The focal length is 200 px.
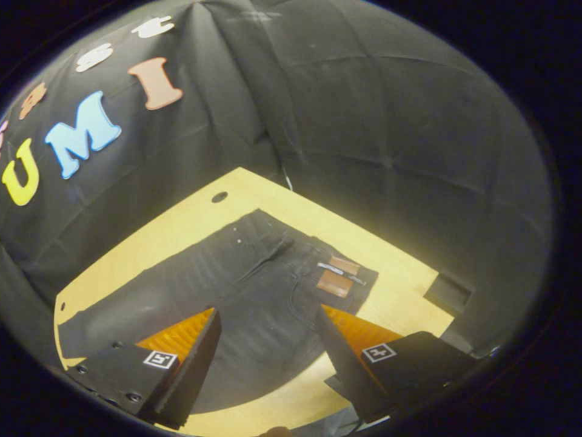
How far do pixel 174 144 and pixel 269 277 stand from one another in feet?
2.150

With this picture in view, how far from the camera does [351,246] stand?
30.7cm

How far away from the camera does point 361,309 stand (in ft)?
0.712

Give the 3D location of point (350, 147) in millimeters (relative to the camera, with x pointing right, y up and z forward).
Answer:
(180, 233, 517)

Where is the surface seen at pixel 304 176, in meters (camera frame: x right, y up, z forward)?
(0.058, 0.192, 0.764)

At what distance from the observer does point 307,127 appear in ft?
1.879

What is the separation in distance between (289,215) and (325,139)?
337 mm

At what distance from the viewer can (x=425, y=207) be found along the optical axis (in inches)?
17.37

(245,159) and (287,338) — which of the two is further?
(245,159)

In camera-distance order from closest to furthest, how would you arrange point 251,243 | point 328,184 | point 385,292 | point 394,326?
point 394,326, point 385,292, point 251,243, point 328,184

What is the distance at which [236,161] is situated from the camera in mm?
776

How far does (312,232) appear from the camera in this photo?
35.0 cm

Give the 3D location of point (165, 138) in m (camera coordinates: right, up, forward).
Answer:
(-0.447, 0.343, 0.548)

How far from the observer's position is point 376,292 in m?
0.231

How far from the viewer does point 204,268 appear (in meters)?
0.312

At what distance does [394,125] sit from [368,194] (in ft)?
0.885

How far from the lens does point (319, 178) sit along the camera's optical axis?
2.316ft

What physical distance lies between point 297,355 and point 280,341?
0.030m

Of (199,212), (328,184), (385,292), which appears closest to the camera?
(385,292)

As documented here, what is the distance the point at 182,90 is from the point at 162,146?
26.8 cm

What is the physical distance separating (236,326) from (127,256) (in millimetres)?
466

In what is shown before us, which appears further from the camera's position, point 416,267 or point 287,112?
point 287,112

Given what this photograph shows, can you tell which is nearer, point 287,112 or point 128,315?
point 128,315
